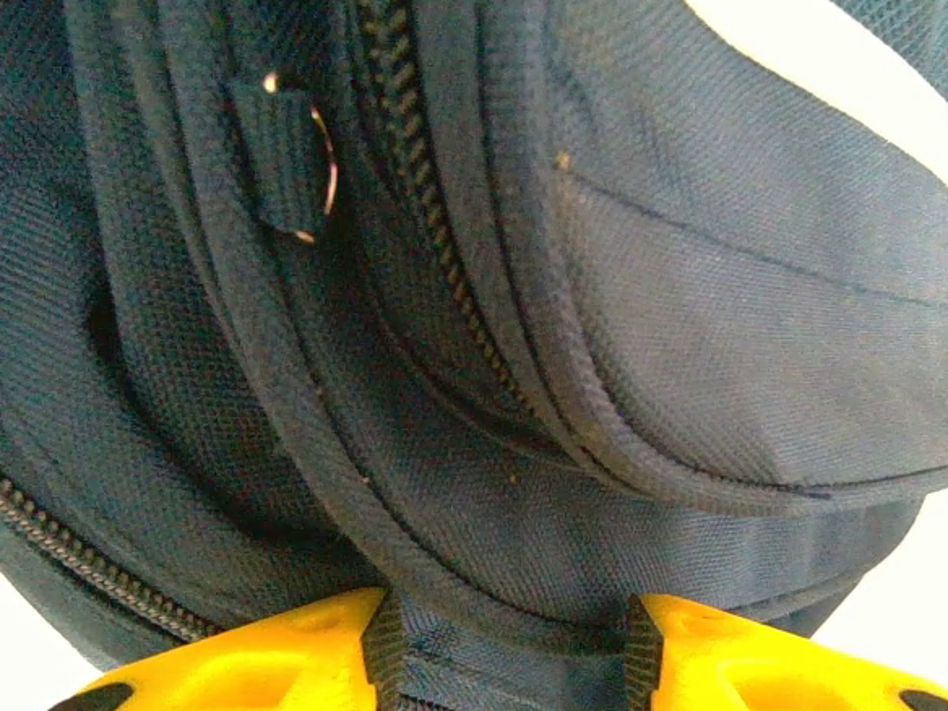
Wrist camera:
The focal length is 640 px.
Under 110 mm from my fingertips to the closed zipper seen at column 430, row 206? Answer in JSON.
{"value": true}
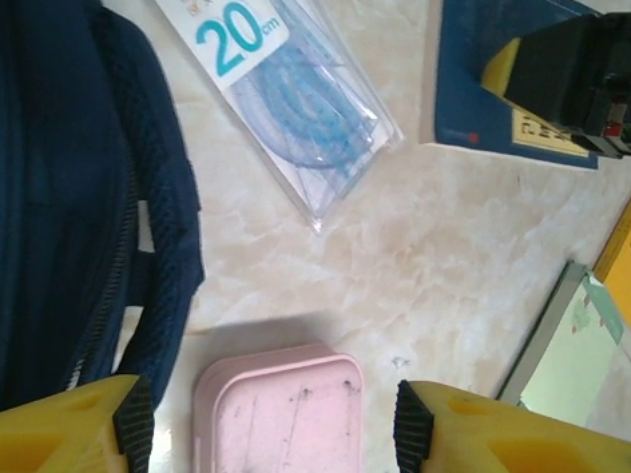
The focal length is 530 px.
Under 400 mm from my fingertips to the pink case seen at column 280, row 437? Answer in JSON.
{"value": true}
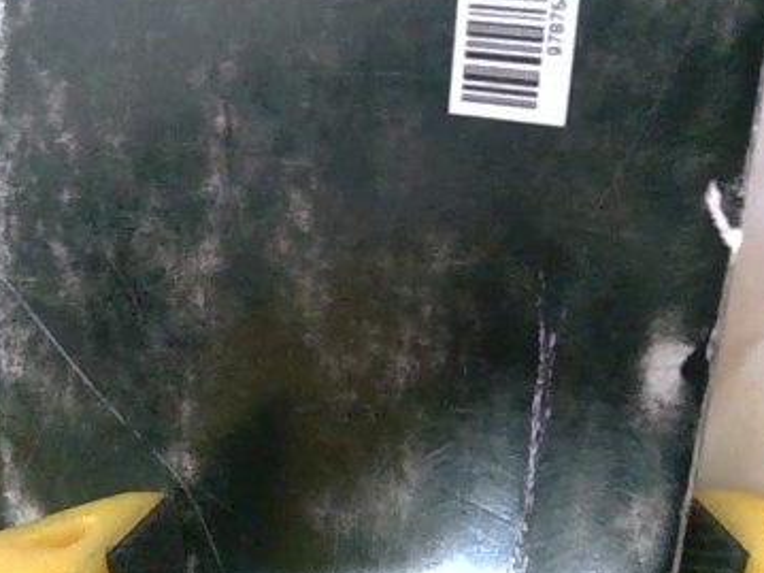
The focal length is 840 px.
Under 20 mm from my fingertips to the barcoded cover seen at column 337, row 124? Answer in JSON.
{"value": false}
